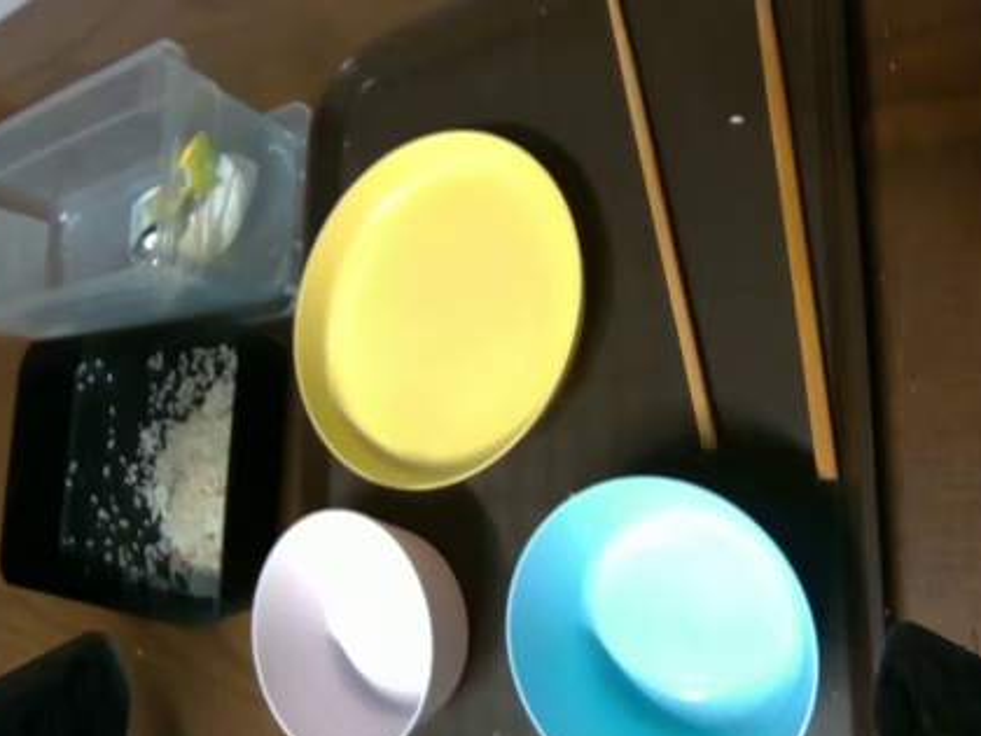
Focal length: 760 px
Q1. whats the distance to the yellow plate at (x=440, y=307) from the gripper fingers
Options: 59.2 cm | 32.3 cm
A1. 32.3 cm

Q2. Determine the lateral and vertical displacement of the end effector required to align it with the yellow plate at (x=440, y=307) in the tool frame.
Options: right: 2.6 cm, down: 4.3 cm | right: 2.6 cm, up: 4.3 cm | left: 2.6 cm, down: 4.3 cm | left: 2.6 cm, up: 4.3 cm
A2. left: 2.6 cm, down: 4.3 cm

